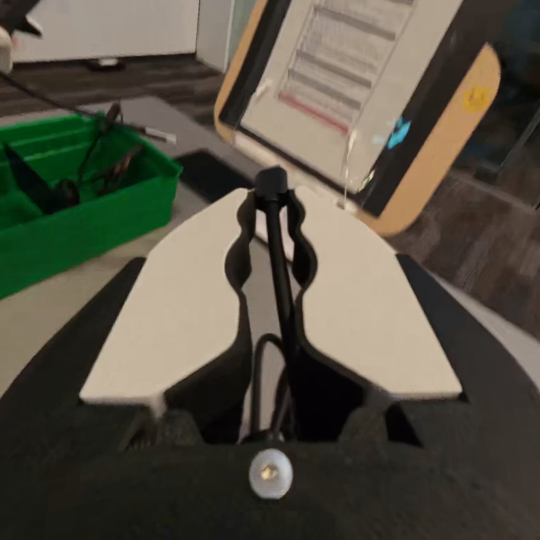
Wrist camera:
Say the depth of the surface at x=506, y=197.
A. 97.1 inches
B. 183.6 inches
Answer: A. 97.1 inches
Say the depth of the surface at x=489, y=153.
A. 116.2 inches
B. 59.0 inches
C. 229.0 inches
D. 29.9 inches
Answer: A. 116.2 inches
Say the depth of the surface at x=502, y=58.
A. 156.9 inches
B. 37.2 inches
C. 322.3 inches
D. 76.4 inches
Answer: A. 156.9 inches
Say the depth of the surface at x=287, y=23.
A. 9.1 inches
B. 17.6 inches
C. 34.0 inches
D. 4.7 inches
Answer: B. 17.6 inches
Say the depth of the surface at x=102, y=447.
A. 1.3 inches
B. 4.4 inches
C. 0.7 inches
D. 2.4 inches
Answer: D. 2.4 inches
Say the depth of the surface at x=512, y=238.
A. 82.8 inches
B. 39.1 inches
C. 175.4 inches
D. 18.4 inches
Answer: A. 82.8 inches
